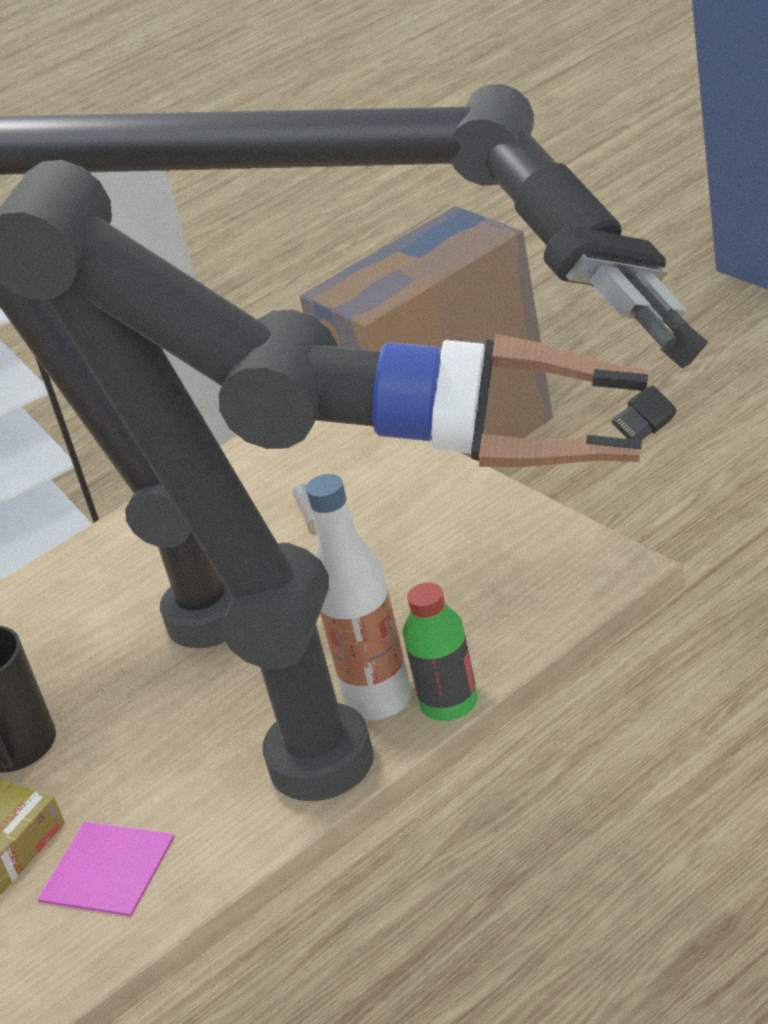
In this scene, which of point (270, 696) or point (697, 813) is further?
point (697, 813)

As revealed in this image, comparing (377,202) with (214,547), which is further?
(377,202)

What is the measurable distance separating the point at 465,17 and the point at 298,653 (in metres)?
3.854

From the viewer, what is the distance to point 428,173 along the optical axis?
4.253m

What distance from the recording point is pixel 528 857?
2.517m

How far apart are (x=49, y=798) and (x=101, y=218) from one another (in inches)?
20.34

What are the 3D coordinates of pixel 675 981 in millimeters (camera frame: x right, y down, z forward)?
(368, 593, 2306)

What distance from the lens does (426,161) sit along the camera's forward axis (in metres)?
1.513

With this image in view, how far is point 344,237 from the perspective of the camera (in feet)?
13.373

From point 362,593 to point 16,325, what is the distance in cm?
36.6

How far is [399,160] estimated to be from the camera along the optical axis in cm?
150.7

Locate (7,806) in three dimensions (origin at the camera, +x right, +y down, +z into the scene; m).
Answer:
(-0.314, 0.245, 1.521)

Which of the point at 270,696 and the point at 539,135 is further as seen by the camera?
the point at 539,135

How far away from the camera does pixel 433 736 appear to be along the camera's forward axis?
1541mm

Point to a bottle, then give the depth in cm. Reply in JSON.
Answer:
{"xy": [438, 655], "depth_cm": 150.9}

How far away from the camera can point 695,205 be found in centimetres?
389.5

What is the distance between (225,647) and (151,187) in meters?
1.406

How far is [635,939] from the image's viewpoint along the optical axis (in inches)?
93.34

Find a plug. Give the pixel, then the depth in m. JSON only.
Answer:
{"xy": [644, 414], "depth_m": 1.240}
